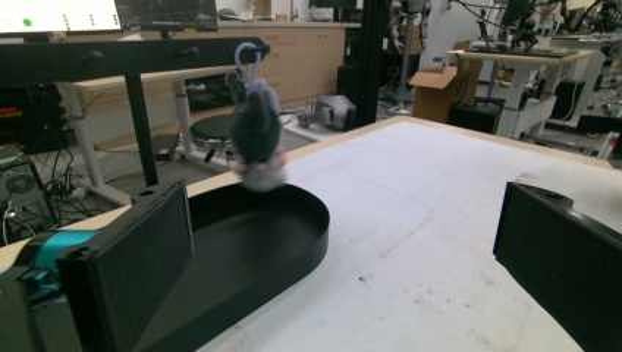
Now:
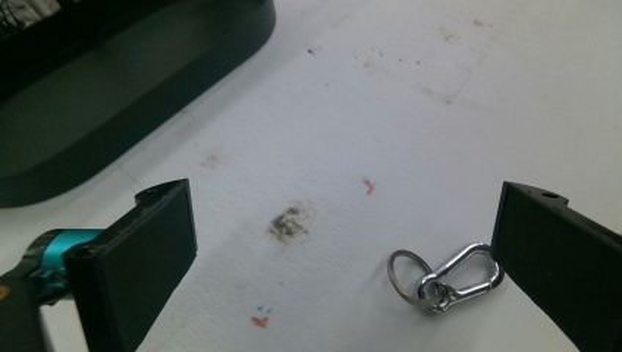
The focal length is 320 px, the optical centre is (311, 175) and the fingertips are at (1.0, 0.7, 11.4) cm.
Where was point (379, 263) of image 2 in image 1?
out of view
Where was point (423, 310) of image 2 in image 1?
out of view
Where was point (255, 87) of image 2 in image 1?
[309, 310]
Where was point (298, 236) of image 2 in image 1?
out of view
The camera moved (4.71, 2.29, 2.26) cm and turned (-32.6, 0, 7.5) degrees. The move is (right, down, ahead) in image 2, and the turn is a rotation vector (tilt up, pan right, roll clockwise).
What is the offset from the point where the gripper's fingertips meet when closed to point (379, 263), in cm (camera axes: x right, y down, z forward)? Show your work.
Match in image 1: out of view, so can't triangulate
Estimated depth ≈ 17.5 cm
Right of the camera = (x − centre x) × depth / focal length = (379 − 311) × 17.5 / 320 = 3.7 cm
Down from the camera = (y − centre y) × depth / focal length = (263 − 175) × 17.5 / 320 = 4.8 cm
Offset = (right, down, depth) − fingertips = (3.7, 4.8, 17.5) − (1.0, 0.7, 11.4) = (2.7, 4.1, 6.1) cm
Between the fingers? no
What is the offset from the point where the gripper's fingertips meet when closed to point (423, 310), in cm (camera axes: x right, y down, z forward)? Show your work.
Match in image 1: out of view, so can't triangulate
Estimated depth ≈ 16.0 cm
Right of the camera = (x − centre x) × depth / focal length = (423 − 311) × 16.0 / 320 = 5.6 cm
Down from the camera = (y − centre y) × depth / focal length = (310 − 175) × 16.0 / 320 = 6.8 cm
Offset = (right, down, depth) − fingertips = (5.6, 6.8, 16.0) − (1.0, 0.7, 11.4) = (4.6, 6.1, 4.6) cm
Between the fingers? no
